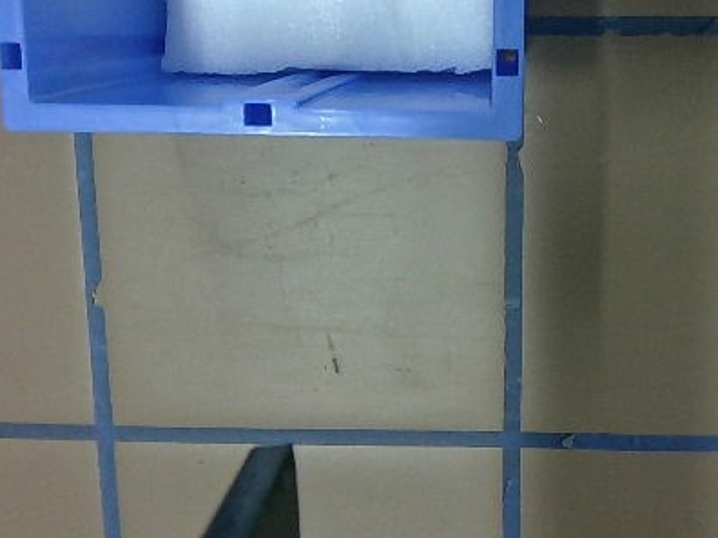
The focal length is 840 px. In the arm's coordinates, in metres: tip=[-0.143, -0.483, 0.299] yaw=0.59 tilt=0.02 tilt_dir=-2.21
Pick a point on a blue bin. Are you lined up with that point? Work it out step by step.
Blue bin: pixel (80, 6)
Going straight down, the gripper lands at: (520, 198)
Offset right in the picture ≈ -0.188 m
Offset up in the picture ≈ 0.103 m
Picture right, in the arm's axes = (cos(yaw), sin(yaw)) = (cos(0.59), sin(0.59)) = (0.831, 0.556)
Picture up, in the arm's axes = (-sin(yaw), cos(yaw)) = (-0.556, 0.831)
Move = offset right · picture right + offset up · picture up = -0.188 · (0.831, 0.556) + 0.103 · (-0.556, 0.831) = (-0.213, -0.019) m
Goal = tip + move = (-0.143, -0.483) + (-0.213, -0.019) = (-0.356, -0.502) m
Length of the move = √((-0.213)² + (-0.019)²) = 0.214 m
Lined up (within 0.02 m)? 0.214 ≥ 0.02, so no
